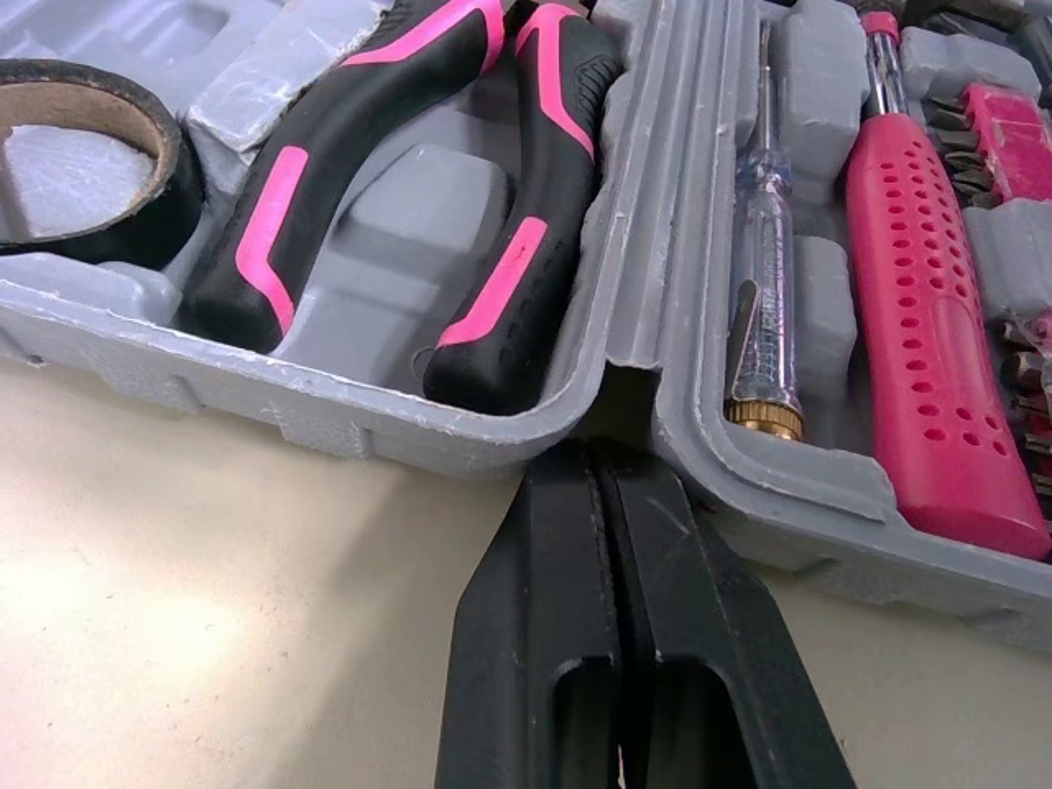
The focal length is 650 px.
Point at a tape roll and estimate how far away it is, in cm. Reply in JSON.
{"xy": [76, 156], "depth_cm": 10.0}
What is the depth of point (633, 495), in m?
0.076
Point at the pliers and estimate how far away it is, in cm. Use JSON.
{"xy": [544, 198], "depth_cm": 10.2}
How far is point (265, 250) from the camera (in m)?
0.087
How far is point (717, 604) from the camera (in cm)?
6.1
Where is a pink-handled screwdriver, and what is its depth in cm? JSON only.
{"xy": [944, 313], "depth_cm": 10.7}
